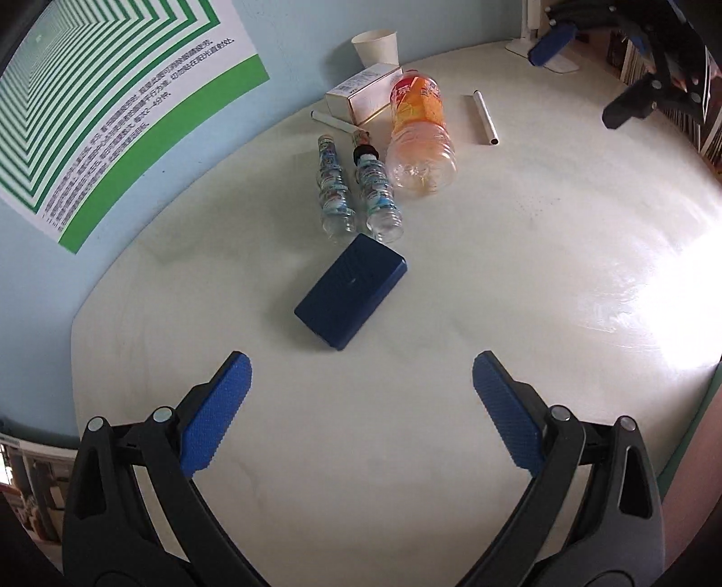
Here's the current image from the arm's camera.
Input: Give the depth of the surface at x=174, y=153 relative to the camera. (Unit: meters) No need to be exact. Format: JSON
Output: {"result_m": 0.30}
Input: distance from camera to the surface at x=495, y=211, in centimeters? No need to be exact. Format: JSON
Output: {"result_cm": 24}
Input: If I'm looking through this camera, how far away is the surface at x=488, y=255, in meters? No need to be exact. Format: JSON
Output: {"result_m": 0.23}
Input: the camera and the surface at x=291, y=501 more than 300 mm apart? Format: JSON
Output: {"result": false}
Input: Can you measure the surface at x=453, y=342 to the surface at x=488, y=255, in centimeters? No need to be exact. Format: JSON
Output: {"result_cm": 8}
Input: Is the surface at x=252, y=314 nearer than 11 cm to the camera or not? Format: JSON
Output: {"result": false}
